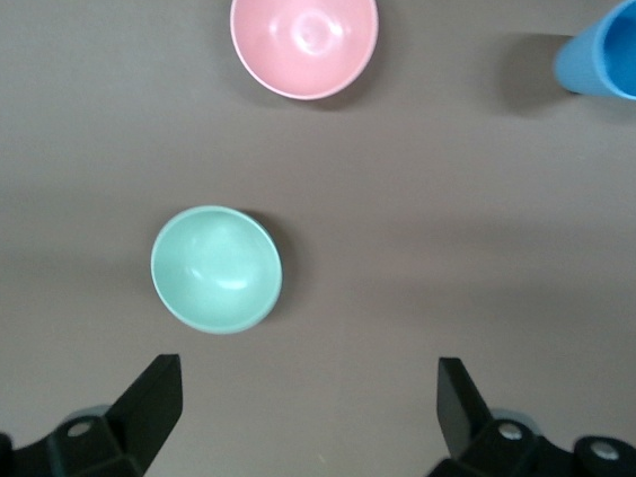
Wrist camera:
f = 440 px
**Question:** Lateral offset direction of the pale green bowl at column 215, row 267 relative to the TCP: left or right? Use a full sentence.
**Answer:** Relative to my fingers, the pale green bowl at column 215, row 267 is on my left.

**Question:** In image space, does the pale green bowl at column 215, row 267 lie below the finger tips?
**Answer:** No.

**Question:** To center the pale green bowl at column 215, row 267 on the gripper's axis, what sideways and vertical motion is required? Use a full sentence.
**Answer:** The alignment correction needed for the pale green bowl at column 215, row 267 in the gripper's frame is 5.2in left and 1.9in down.

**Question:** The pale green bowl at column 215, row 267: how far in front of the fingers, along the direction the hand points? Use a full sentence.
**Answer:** For the fingertips to be even with the pale green bowl at column 215, row 267, the arm must advance 13.2in.

